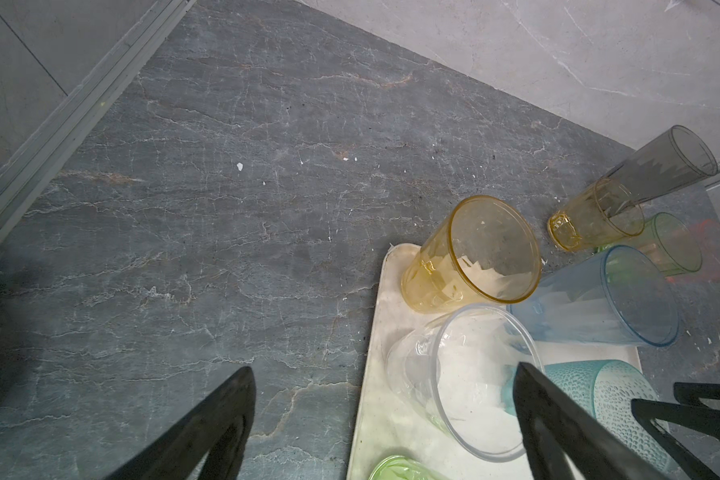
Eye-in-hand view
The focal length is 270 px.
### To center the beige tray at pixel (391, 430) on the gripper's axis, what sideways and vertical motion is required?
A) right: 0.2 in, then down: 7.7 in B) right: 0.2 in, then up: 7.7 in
A) right: 0.2 in, then down: 7.7 in

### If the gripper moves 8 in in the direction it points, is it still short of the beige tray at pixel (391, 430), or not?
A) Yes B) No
B) No

